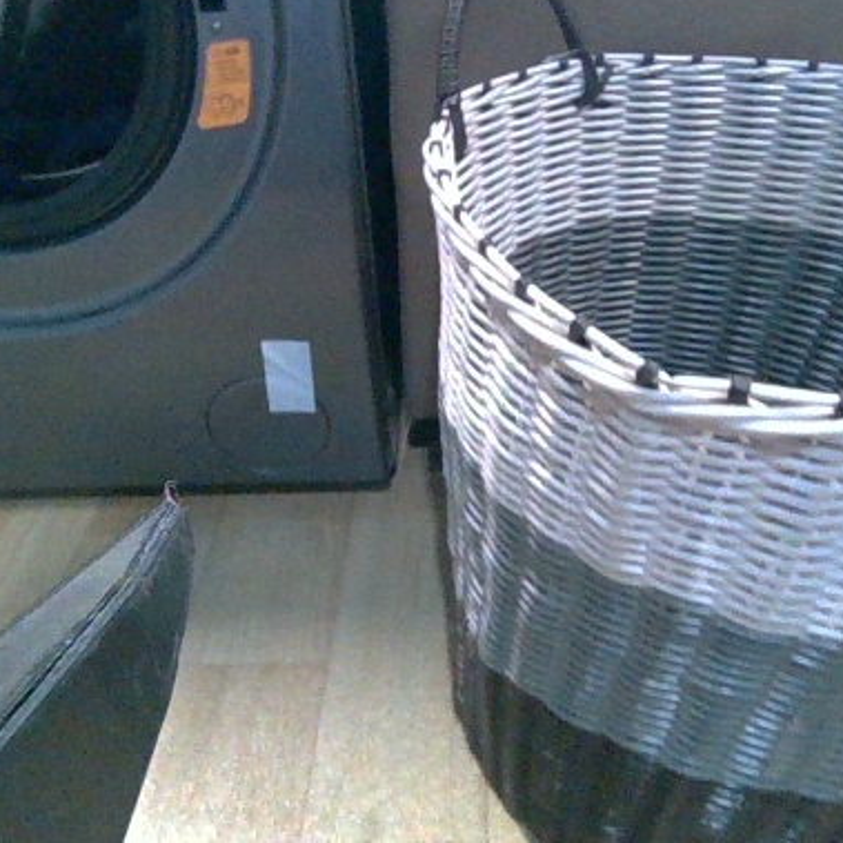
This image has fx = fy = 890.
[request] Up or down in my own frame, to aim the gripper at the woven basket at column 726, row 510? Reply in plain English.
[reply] Go down.
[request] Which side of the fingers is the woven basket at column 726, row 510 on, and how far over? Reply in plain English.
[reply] 8.8 centimetres right.
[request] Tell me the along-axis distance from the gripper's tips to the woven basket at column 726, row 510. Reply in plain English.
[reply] The woven basket at column 726, row 510: 16.8 centimetres.
